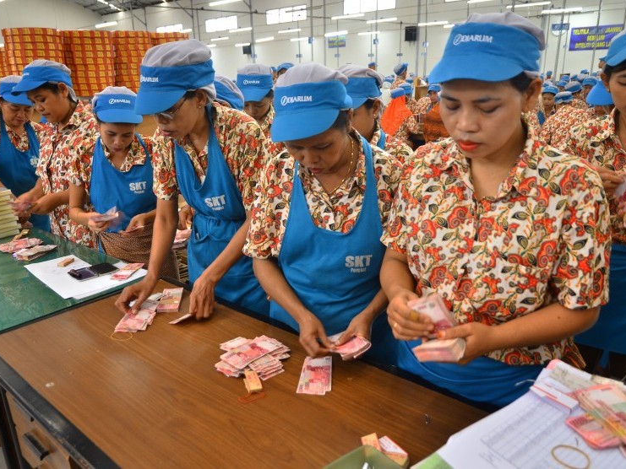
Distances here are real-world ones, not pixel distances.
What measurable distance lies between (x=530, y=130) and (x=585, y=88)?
8996 millimetres

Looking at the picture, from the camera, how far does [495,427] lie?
1.06 meters

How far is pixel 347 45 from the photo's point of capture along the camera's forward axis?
23813 mm

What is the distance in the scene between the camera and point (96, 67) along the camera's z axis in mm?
5686

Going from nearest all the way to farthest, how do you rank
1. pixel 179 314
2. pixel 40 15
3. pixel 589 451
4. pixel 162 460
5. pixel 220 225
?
1. pixel 589 451
2. pixel 162 460
3. pixel 179 314
4. pixel 220 225
5. pixel 40 15

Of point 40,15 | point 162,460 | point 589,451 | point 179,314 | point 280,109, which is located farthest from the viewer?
point 40,15

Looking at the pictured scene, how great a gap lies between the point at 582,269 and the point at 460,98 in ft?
1.76

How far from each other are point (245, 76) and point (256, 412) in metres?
3.67

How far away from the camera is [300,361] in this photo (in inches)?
64.1

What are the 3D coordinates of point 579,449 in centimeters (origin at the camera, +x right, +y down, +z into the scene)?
(57, 46, 100)

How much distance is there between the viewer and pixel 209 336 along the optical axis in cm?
182

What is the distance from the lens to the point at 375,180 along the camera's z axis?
68.2 inches

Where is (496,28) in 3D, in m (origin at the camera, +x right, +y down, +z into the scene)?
(0.46, -0.51, 1.18)

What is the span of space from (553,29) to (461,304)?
19354mm

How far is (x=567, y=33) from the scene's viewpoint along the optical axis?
17.7 metres

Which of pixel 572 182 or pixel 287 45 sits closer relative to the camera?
pixel 572 182

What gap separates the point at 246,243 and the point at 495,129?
1065mm

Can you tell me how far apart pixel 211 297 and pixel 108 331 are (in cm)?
42

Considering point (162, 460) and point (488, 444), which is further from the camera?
point (162, 460)

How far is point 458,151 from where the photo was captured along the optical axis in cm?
142

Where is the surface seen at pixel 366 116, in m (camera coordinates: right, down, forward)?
(0.33, -0.72, 2.91)

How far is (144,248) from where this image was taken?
3036 mm

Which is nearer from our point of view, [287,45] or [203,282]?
[203,282]
